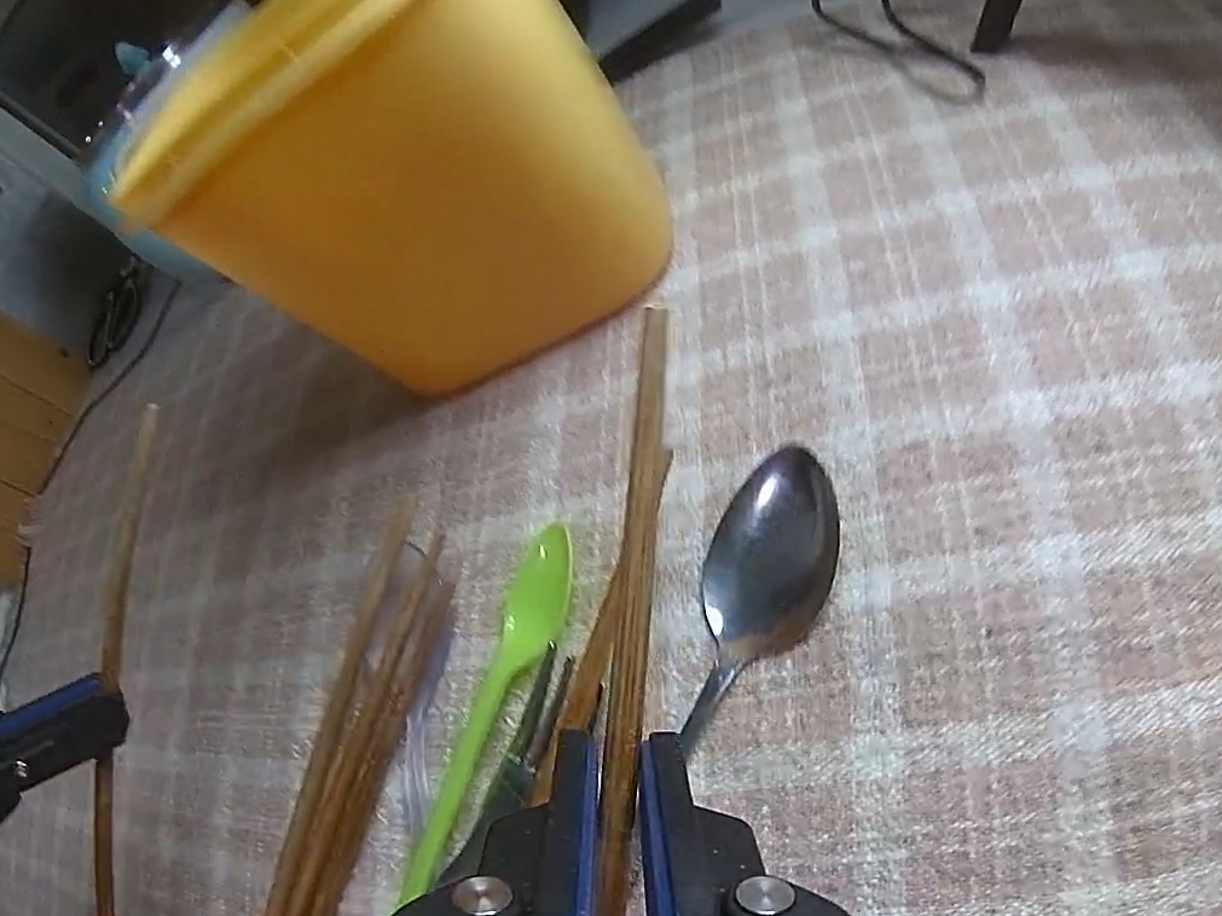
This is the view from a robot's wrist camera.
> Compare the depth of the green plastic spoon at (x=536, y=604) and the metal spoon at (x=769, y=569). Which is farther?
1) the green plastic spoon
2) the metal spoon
1
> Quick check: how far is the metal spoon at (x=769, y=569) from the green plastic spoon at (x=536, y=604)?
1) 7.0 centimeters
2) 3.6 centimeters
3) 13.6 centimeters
1
